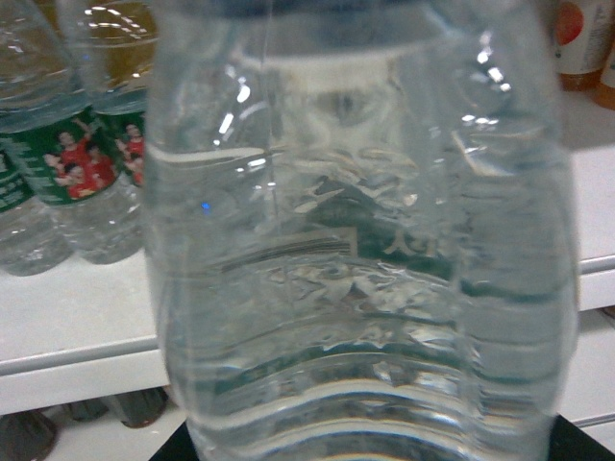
> Compared with pixel (135,331), is pixel (562,42) closer to the camera?
(A) Yes (B) No
B
> How much is the distance from pixel (562,42) to pixel (131,155)?
(A) 1038 millimetres (B) 1495 millimetres (C) 501 millimetres (D) 721 millimetres
C
> Camera distance of pixel (27,386)?
(A) 419 millimetres (B) 672 millimetres (C) 261 millimetres (D) 163 millimetres
C
> What is the true 3D distance from pixel (27,386) to pixel (135,331)?
(A) 23 millimetres (B) 80 millimetres (C) 152 millimetres (D) 43 millimetres
B
> Need to know the nearer one: pixel (128,430) or pixel (131,155).
(A) pixel (131,155) (B) pixel (128,430)
A
> Checking: how far is pixel (27,111) from my camera right now?
(A) 148 millimetres (B) 97 millimetres (C) 226 millimetres
C
> What depth would a depth sensor at the camera report for pixel (73,254)?
(A) 1364 millimetres (B) 325 millimetres (C) 666 millimetres
B
